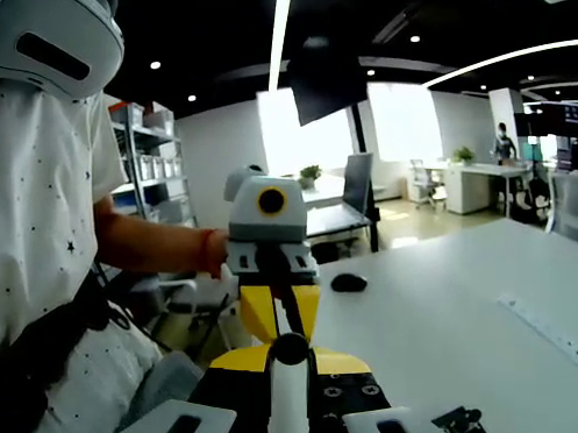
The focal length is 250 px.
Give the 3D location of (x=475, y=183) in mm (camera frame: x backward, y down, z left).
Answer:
(-3064, -563, -2928)

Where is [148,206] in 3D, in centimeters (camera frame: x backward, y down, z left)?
(-254.7, -13.2, 163.7)

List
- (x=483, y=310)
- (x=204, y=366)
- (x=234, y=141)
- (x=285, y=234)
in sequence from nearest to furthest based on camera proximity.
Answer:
(x=285, y=234), (x=483, y=310), (x=204, y=366), (x=234, y=141)

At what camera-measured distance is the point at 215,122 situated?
3.969 m

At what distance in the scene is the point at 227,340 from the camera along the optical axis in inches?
57.15

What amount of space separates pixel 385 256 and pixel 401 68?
4436 millimetres

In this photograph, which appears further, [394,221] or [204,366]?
[394,221]

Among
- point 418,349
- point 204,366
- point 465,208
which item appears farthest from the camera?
point 465,208

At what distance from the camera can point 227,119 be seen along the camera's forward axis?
13.049 feet

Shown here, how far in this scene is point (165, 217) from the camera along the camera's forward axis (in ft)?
8.152

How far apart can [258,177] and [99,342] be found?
239mm

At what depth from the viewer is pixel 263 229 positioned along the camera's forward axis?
24.5 cm

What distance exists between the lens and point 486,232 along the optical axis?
786mm

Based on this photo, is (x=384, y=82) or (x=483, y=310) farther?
(x=384, y=82)

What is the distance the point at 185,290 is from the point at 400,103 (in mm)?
4877

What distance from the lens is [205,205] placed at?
4134 millimetres

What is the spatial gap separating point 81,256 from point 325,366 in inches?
10.00

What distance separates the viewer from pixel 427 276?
0.602 meters

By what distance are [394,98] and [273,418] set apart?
520.8 centimetres

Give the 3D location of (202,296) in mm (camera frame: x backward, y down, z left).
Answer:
(-1356, 472, 514)

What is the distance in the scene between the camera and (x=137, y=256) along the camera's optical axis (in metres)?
0.320

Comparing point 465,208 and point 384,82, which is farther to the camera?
point 384,82

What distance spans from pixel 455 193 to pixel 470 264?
3.382 meters
